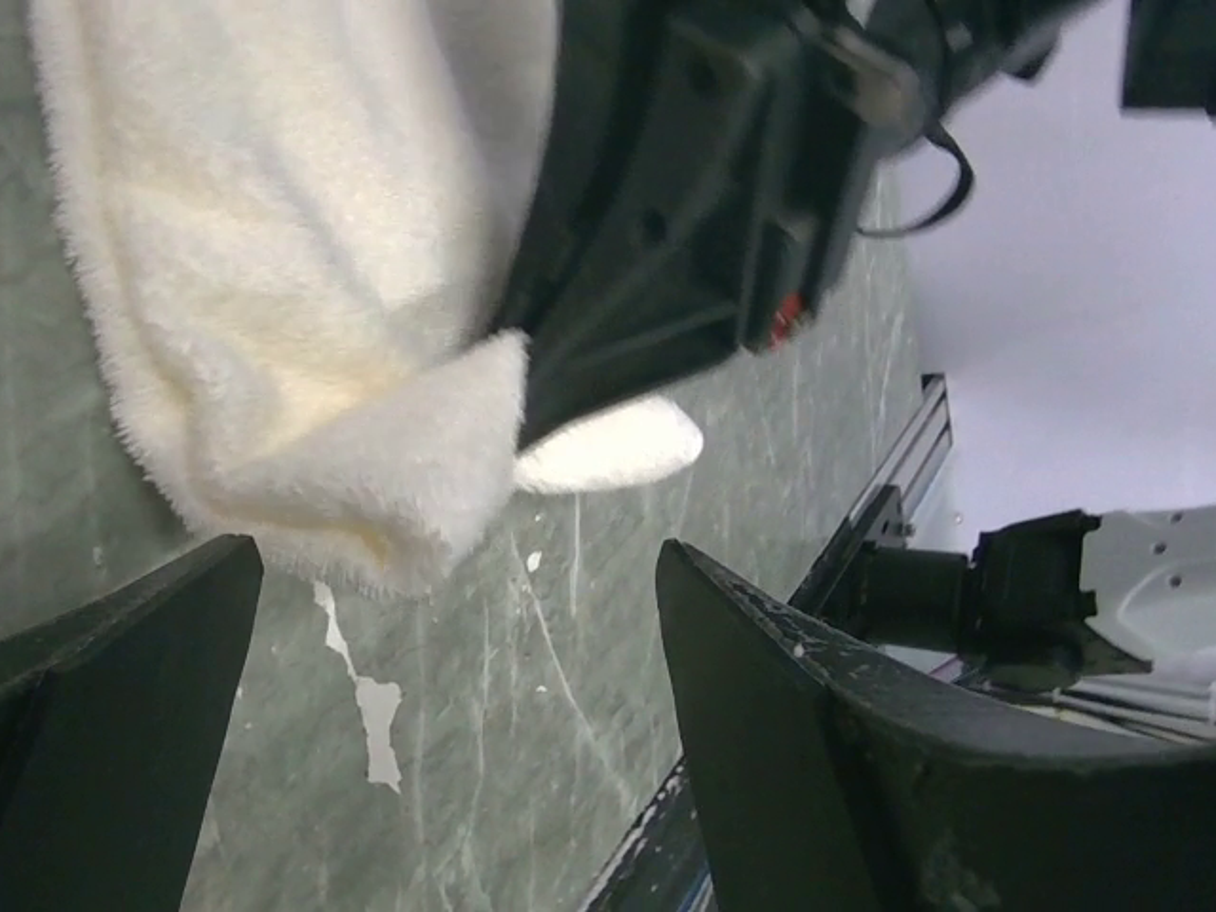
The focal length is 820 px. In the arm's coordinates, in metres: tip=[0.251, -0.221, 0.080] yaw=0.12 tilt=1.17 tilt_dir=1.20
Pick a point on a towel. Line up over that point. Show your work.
Towel: at (297, 141)
Going straight down, the gripper lands at: (296, 547)
Offset right in the image ~ -0.002 m
Offset up in the image ~ 0.092 m
Image right, in the arm's axes = (cos(yaw), sin(yaw)) = (cos(0.12), sin(0.12)) = (0.993, 0.120)
Image up, in the arm's axes = (-sin(yaw), cos(yaw)) = (-0.120, 0.993)
Move = offset right * image right + offset up * image up = -0.002 * (0.993, 0.120) + 0.092 * (-0.120, 0.993) = (-0.013, 0.091) m
Goal = tip + move = (0.251, -0.221) + (-0.013, 0.091) = (0.238, -0.130) m
Distance to move = sqrt((-0.013)**2 + 0.091**2) = 0.092 m
Lined up to begin with (within 0.02 m)? 0.092 >= 0.02, so no
